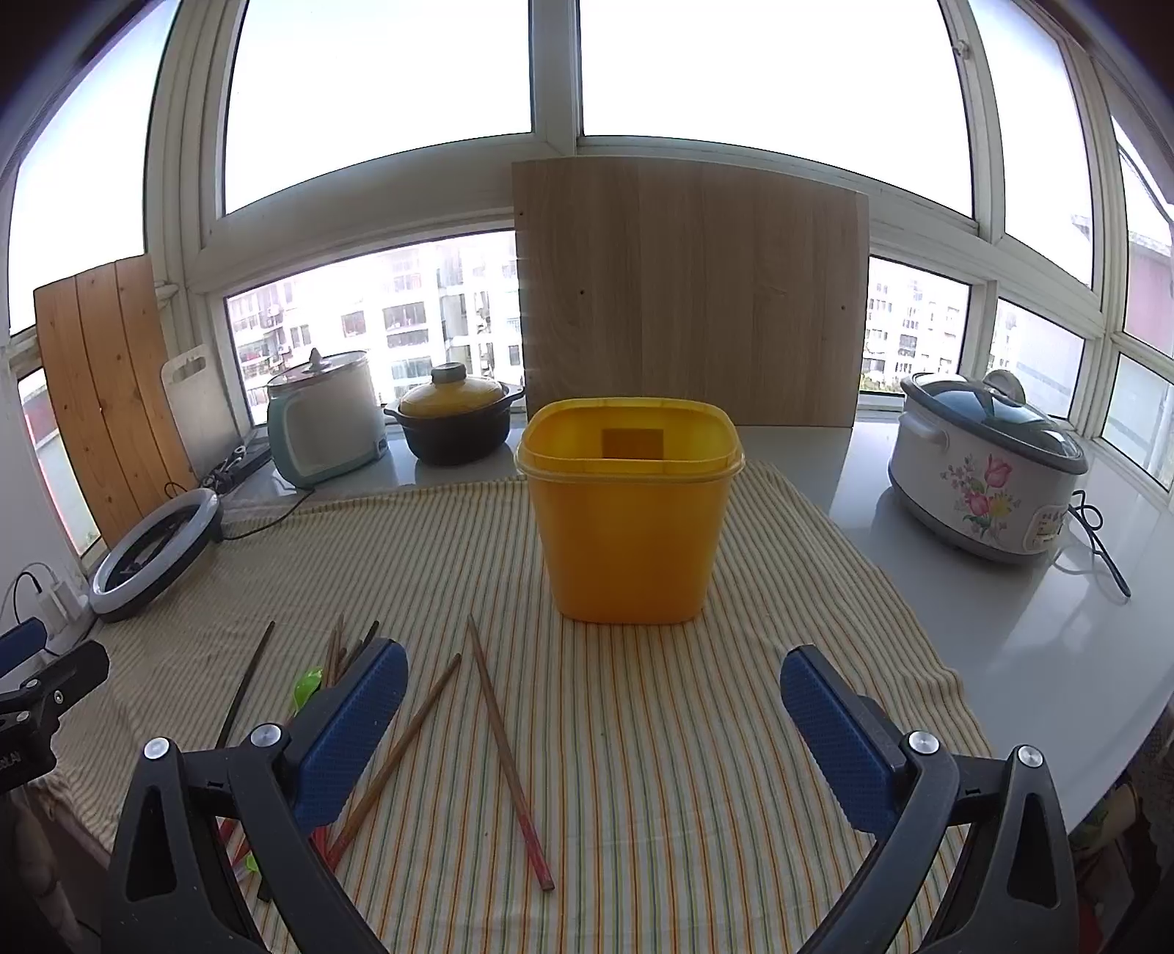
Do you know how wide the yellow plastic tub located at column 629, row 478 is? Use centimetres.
Best guess: 12.0 centimetres.

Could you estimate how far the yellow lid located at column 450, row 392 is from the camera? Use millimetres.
Its depth is about 559 millimetres.

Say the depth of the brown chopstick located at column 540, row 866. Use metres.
0.181 metres or so.

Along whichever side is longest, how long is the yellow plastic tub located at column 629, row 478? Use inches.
It's about 6.8 inches long.

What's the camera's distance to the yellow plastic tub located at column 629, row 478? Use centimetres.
Approximately 25.1 centimetres.

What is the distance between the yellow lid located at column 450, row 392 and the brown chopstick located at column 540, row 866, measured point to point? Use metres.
Just about 0.534 metres.

